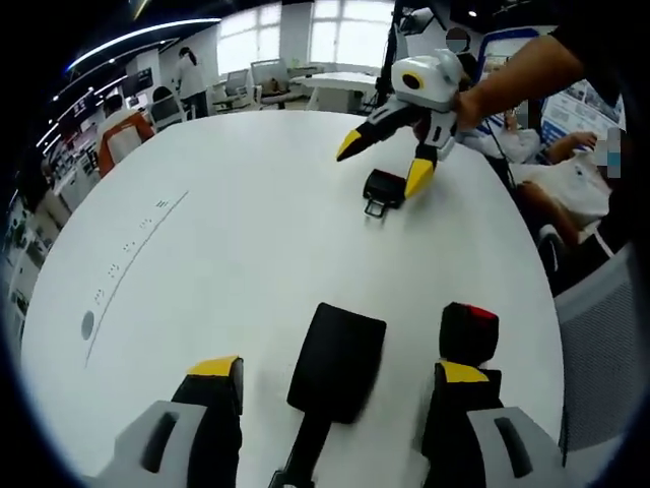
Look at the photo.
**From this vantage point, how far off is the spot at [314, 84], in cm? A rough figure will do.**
119

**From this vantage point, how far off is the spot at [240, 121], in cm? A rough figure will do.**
46

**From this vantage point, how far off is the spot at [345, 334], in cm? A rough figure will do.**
13

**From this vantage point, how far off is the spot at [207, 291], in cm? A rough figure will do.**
17

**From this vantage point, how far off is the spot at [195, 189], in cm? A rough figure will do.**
26

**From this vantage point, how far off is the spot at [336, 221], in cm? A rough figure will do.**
23

